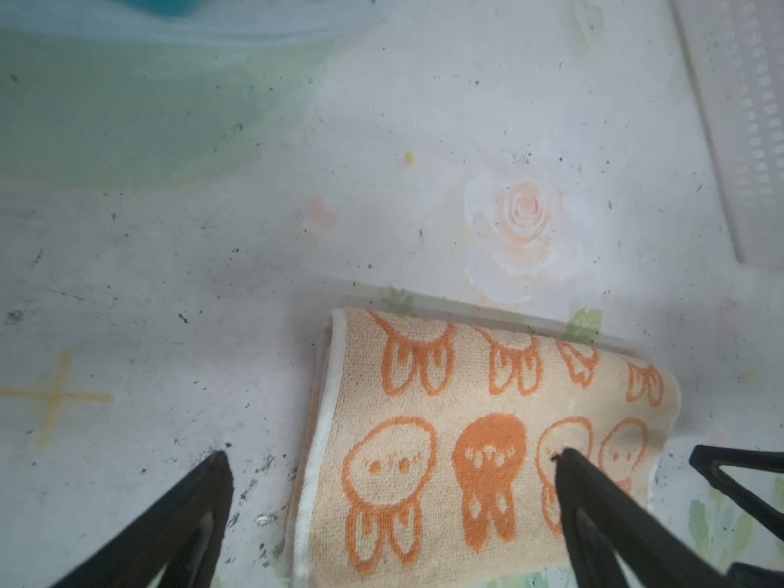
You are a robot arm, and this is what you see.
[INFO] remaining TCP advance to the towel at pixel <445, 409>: 6.1 centimeters
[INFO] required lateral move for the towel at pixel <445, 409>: right
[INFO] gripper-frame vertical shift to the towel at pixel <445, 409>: 4.0 centimeters down
